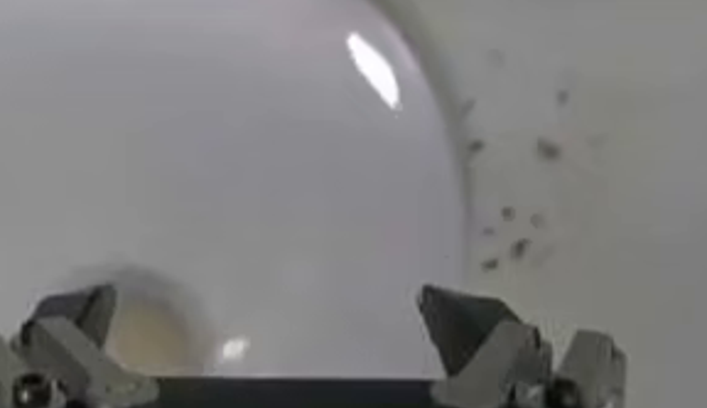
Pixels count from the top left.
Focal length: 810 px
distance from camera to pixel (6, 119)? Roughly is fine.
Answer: 37 centimetres
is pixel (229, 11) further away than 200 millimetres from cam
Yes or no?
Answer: yes
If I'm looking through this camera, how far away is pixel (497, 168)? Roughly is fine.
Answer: 45 centimetres
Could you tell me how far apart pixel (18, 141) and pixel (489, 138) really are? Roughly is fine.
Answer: 25 centimetres
